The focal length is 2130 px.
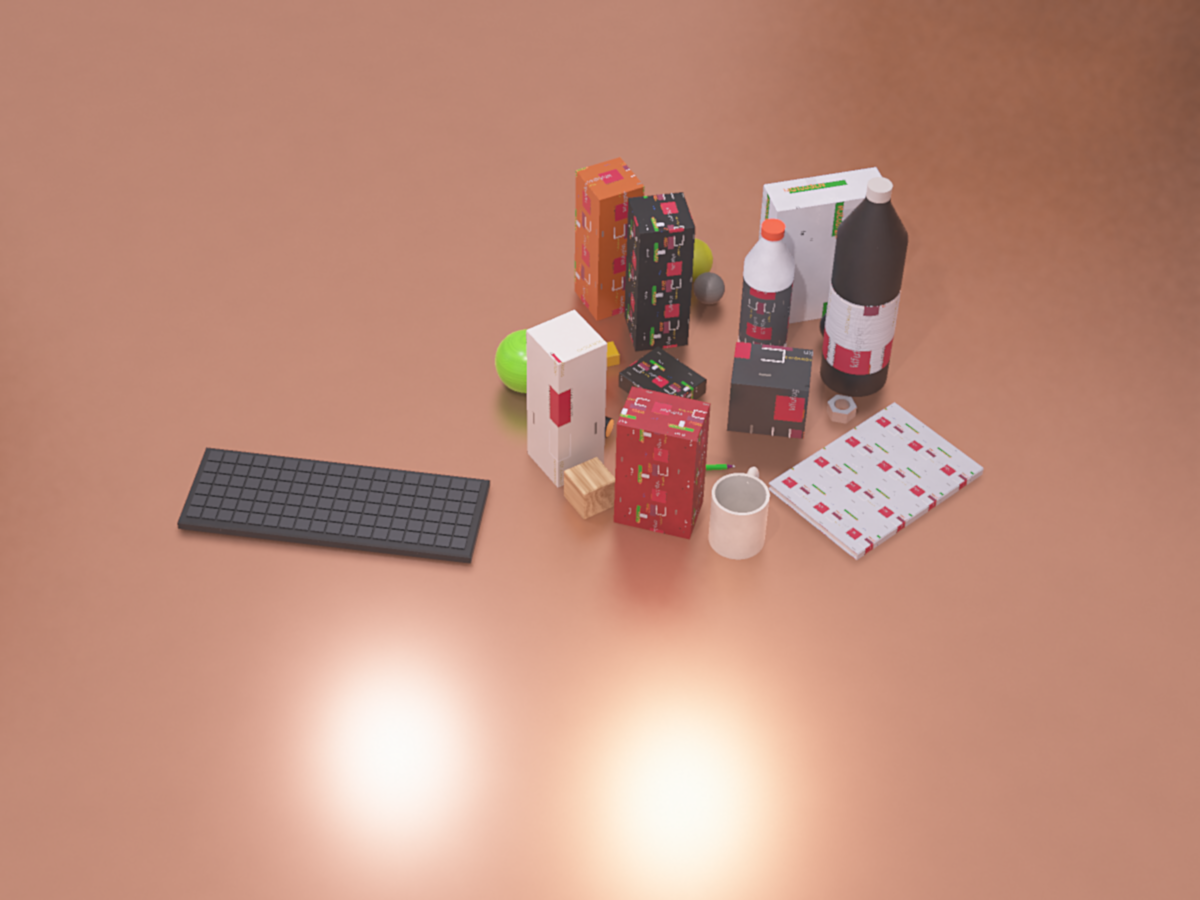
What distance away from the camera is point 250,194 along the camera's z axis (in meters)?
3.019

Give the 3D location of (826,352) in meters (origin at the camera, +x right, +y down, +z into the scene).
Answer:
(0.290, -0.125, 2.732)

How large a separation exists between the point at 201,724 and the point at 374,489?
0.384m

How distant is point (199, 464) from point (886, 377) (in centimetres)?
88.1

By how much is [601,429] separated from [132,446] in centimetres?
58.9

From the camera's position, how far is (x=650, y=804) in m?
2.298

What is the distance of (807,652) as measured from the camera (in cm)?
245.0

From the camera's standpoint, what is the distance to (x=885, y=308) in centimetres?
264.8

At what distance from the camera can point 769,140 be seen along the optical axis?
312.8cm

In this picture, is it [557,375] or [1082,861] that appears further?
[557,375]

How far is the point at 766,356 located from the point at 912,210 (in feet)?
1.546

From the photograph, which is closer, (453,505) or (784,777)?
(784,777)

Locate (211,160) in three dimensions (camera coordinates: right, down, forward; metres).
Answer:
(-0.559, -0.417, 3.072)

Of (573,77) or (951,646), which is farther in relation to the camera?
(573,77)

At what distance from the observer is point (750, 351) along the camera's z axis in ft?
8.797

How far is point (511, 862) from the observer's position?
2.243 metres

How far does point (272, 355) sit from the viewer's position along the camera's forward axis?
2785 mm
